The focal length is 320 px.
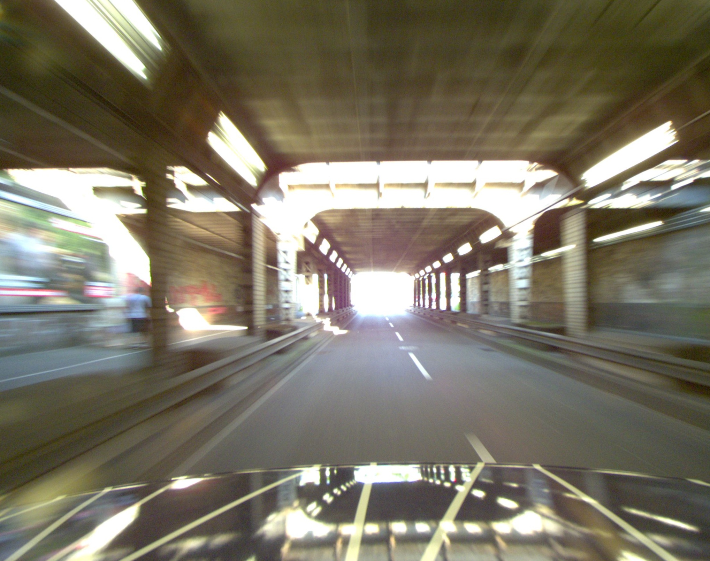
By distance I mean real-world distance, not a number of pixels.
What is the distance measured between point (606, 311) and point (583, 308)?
9846 mm

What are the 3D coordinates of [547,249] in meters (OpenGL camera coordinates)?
(11.68, 1.83, -18.64)

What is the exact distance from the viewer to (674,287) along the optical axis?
1090 centimetres

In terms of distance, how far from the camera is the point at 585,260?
7106mm

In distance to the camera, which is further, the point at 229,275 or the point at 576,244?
the point at 229,275

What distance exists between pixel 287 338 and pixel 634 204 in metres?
12.4

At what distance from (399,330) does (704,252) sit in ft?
37.7

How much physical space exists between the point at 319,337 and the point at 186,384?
8.01 metres

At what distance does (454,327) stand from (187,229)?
12669 millimetres

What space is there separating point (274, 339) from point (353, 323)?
1473 cm

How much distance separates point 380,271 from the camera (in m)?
38.0

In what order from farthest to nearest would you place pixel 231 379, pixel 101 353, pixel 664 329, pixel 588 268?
pixel 664 329
pixel 101 353
pixel 588 268
pixel 231 379

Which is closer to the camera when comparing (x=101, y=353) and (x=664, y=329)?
(x=101, y=353)

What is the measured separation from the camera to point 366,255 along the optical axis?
2223 centimetres

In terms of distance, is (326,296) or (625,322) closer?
(625,322)

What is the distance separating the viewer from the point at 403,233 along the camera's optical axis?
15.2 meters

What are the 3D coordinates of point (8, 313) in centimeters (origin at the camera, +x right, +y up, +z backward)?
(-829, -83, -813)

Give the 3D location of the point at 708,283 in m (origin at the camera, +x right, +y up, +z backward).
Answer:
(11.65, -0.09, -9.75)

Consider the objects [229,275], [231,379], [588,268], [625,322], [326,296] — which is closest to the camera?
[231,379]

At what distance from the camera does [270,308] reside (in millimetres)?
27180

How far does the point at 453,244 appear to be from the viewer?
1737 cm

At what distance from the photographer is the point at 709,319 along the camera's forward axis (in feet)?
31.2

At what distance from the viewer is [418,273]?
3202cm
